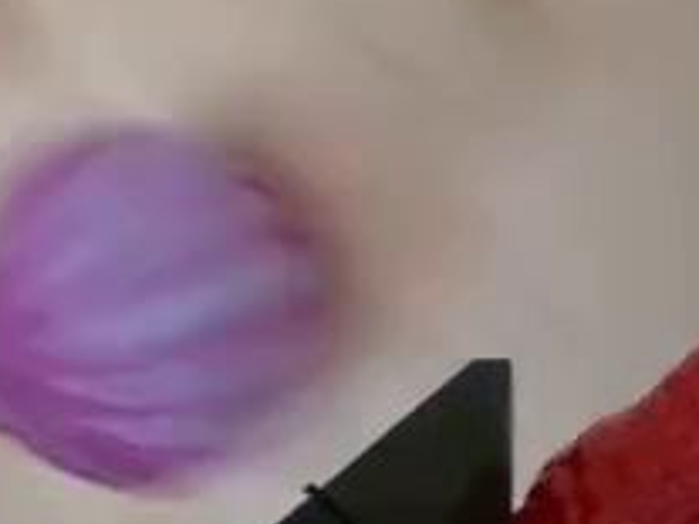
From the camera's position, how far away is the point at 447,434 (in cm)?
8.6

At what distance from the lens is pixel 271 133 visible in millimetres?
174

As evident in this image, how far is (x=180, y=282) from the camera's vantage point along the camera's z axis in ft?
0.502

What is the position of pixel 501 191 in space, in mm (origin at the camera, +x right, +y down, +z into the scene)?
(22, -10, 152)

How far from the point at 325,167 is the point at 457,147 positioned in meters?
0.025

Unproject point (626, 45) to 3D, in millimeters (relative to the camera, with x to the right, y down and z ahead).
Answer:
(35, -27, 132)

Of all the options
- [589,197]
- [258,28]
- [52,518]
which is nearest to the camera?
[589,197]

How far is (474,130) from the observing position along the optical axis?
15.1 centimetres

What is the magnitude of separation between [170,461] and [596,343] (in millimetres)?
62

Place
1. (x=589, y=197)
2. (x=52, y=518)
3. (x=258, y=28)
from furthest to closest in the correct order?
(x=52, y=518) > (x=258, y=28) > (x=589, y=197)

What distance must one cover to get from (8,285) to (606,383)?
82mm

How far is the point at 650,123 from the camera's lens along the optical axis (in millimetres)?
134

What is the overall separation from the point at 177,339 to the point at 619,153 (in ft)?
0.209

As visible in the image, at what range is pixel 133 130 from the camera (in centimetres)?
19.3

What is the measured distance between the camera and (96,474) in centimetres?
16.4

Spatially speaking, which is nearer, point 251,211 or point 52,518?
point 251,211

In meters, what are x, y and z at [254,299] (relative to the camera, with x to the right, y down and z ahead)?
(-0.012, 0.005, 0.158)

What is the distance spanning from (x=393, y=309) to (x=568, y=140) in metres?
0.044

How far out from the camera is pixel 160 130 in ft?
0.622

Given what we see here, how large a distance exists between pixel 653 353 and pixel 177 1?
0.299 feet

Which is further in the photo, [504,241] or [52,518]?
[52,518]

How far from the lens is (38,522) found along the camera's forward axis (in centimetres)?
26.1
